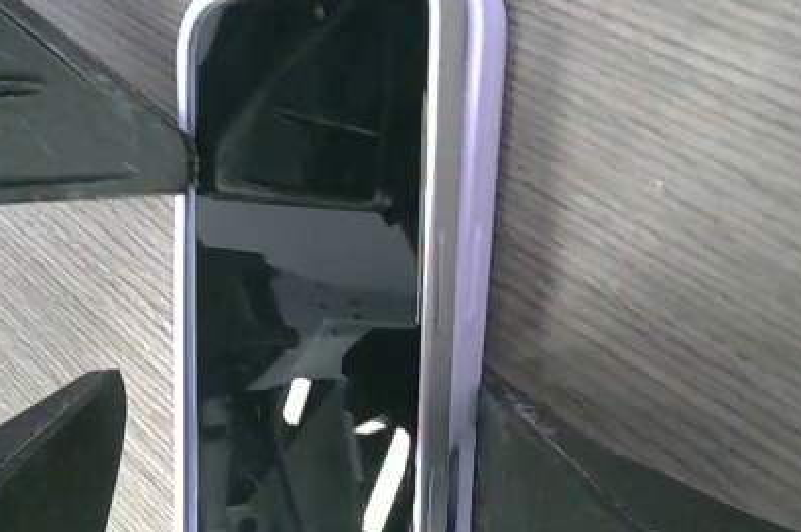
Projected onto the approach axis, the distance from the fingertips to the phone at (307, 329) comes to 0.6 inches.
